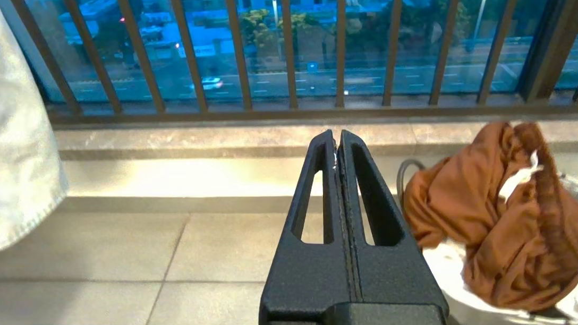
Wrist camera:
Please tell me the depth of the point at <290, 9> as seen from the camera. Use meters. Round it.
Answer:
Around 0.81 meters
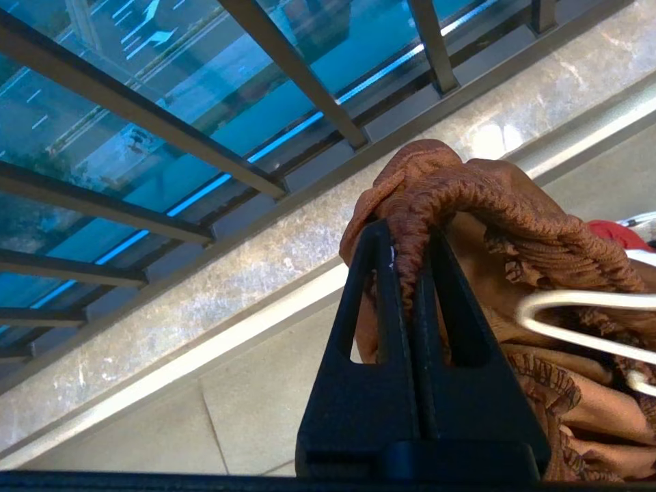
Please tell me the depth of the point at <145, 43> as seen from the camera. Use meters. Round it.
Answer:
Around 0.36 meters
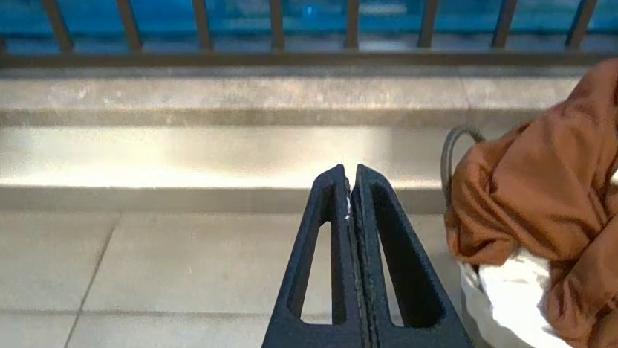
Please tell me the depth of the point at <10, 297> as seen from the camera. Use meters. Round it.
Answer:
Around 0.87 meters
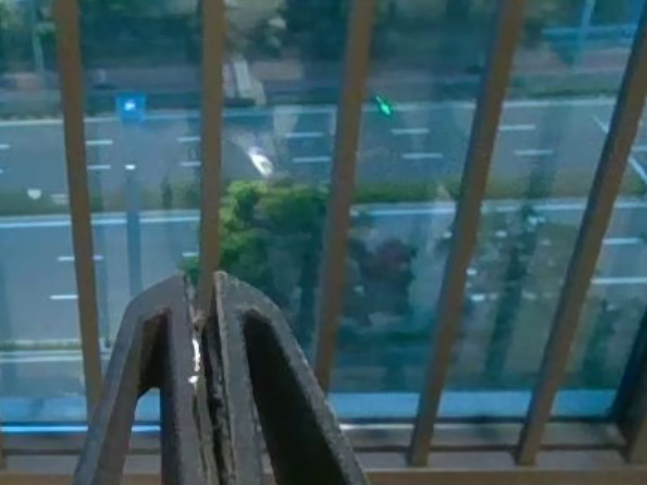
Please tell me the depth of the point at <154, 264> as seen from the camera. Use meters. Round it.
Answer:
Around 1.00 meters
